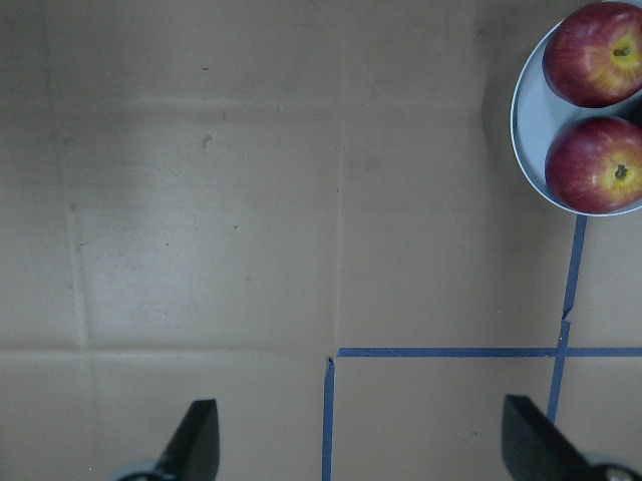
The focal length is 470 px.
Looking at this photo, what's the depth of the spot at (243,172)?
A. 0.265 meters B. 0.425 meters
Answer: B
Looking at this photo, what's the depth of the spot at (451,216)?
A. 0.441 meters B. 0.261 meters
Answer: A
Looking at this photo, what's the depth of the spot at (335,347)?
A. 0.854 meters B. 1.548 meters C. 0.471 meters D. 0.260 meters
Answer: C
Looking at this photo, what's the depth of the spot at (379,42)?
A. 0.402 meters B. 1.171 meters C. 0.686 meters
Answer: A
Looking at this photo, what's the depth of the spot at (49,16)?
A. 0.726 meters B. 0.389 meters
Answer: B
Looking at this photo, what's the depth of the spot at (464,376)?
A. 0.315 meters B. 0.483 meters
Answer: B
